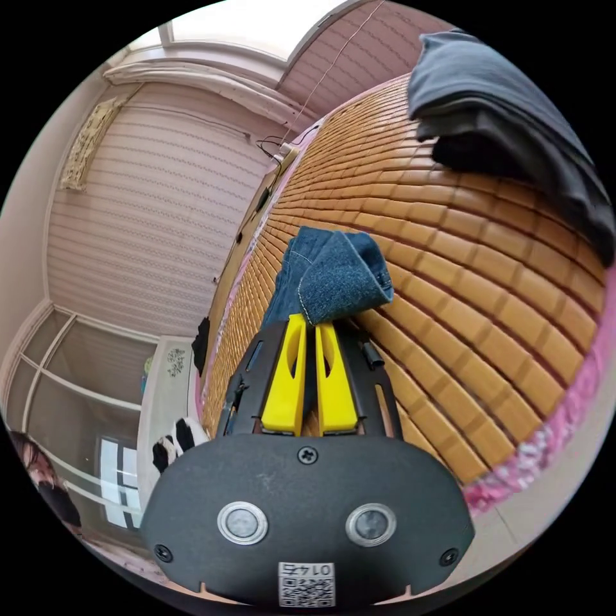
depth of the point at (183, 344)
183.3 centimetres

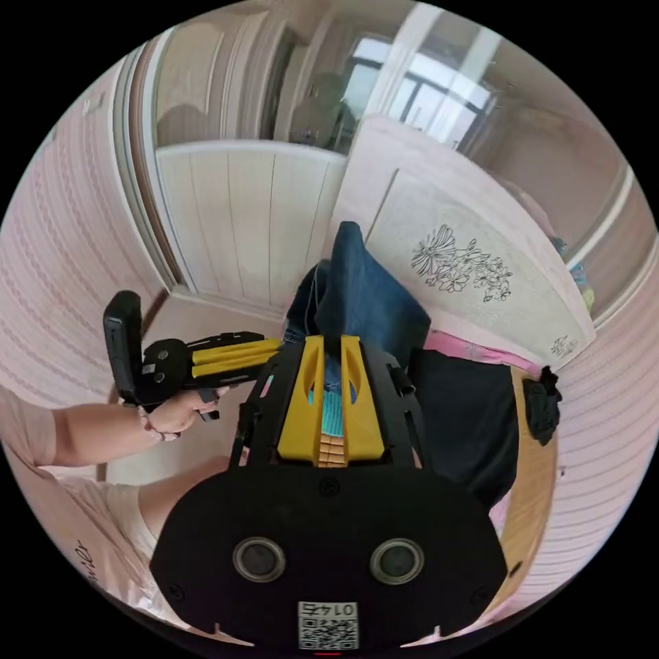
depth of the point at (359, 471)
4.7 centimetres

